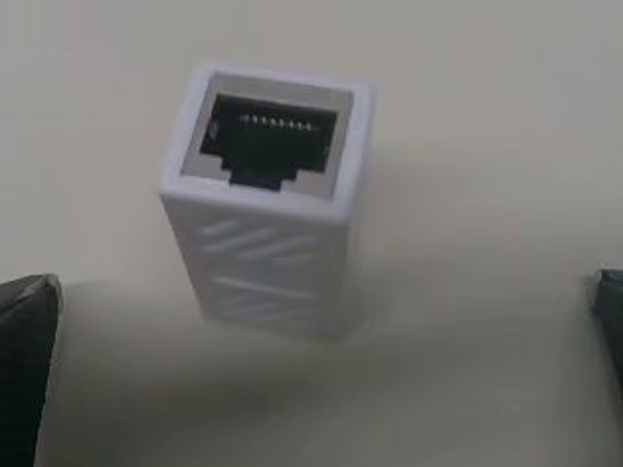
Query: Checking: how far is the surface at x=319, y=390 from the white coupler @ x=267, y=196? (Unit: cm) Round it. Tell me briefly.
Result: 3 cm
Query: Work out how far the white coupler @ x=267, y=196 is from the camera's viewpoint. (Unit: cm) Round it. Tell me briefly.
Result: Roughly 8 cm from the viewpoint.
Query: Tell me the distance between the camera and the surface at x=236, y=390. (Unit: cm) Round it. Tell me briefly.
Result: It's about 10 cm away.
